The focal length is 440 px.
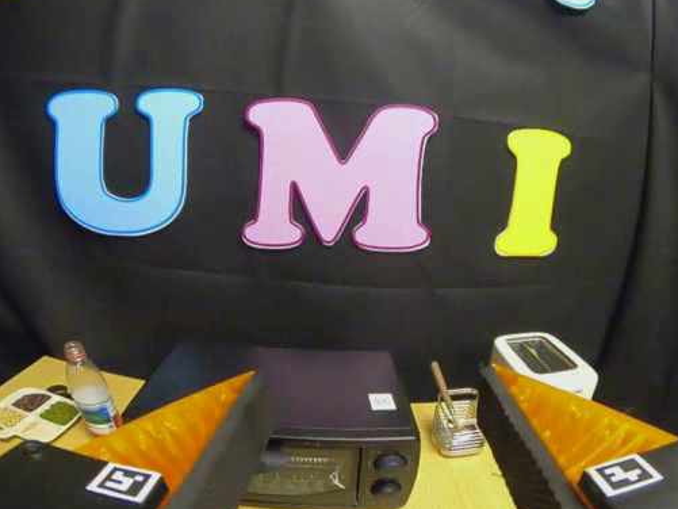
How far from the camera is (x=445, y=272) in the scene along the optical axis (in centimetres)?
87.8

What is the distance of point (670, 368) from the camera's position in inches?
32.69

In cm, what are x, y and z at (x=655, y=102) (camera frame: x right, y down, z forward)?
(81.2, -41.7, 86.0)

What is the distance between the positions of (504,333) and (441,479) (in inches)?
18.03

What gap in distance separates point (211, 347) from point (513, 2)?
3.225 feet

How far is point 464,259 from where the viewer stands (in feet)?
2.874

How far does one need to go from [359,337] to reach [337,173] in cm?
37.6

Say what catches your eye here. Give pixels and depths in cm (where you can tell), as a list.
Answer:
- water bottle (91, 390)
- white appliance (544, 363): 62.7 cm
- utensil (456, 423): 64.2 cm
- dark toaster oven (332, 440): 42.8 cm

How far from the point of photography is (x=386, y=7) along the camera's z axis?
74.8 centimetres

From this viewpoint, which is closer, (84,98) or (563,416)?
(563,416)

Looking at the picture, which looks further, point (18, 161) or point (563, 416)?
point (18, 161)

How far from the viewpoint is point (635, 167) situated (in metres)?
0.889

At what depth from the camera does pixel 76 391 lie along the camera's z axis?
1.677 feet

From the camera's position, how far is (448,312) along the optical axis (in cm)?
89.9

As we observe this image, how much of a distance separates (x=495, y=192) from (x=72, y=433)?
95.4cm

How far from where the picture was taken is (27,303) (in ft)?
2.578

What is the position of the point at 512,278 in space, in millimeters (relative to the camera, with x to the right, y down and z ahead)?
(367, 67, 901)
